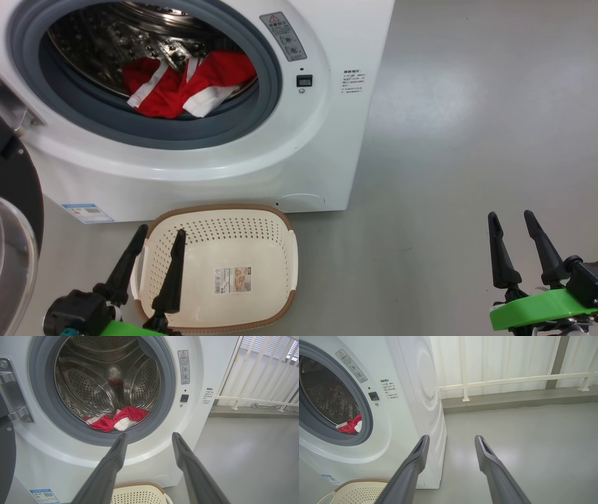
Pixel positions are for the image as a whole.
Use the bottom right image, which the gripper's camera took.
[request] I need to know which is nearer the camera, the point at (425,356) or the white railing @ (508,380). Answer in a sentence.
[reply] In the comparison between the point at (425,356) and the white railing @ (508,380), the closer to the camera is the point at (425,356).
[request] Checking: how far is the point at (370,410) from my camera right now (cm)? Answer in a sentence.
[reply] Measured from the camera, the point at (370,410) is 34.5 cm away.
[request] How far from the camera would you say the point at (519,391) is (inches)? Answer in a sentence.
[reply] The point at (519,391) has a depth from the camera of 51.3 in.
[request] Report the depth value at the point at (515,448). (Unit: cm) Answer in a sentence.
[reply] The camera is separated from the point at (515,448) by 70.6 cm.
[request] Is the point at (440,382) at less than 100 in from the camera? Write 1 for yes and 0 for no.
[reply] 1
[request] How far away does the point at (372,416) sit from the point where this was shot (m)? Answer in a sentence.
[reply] Along the camera's viewing axis, the point at (372,416) is 0.354 m out.
